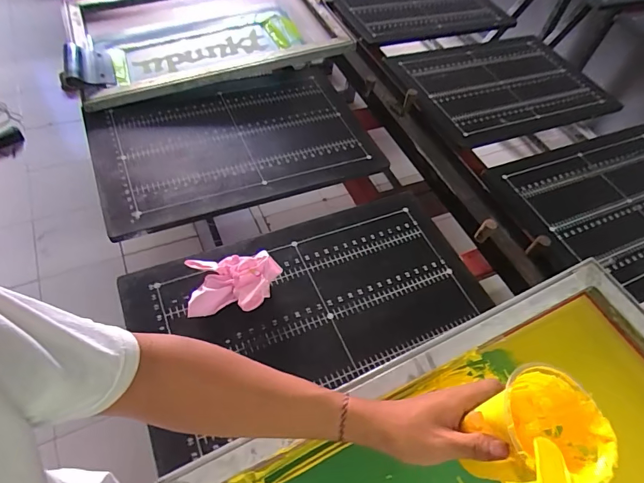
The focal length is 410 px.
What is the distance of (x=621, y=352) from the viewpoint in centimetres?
56.8

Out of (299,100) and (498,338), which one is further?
(299,100)

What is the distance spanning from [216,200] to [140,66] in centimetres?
52.0

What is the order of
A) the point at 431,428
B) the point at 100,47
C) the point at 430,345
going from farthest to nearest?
the point at 100,47, the point at 430,345, the point at 431,428

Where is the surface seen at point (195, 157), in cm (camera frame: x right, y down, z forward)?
(-27.2, -18.1, 88.5)

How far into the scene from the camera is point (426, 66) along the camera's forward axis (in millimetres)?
1109

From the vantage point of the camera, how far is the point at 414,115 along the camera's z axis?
0.99 m

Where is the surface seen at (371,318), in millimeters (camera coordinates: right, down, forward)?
(85, 131, 701)

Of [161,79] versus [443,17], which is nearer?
[161,79]

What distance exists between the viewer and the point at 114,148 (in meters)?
0.87

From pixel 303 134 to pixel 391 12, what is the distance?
555mm

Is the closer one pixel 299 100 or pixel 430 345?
pixel 430 345

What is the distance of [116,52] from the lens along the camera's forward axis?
107.5 centimetres

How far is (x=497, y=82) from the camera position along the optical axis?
108.2cm

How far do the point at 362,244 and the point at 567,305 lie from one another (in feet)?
1.14

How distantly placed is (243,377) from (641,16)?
71.32 inches

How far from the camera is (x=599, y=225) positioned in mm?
865

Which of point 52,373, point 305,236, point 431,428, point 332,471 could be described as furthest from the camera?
point 305,236

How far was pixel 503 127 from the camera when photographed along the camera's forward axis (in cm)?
100.7

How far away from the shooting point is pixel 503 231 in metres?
0.82

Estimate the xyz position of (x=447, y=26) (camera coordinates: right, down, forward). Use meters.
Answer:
(0.364, -0.625, 1.197)

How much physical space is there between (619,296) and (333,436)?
0.46 meters

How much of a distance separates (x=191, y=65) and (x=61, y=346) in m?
0.90
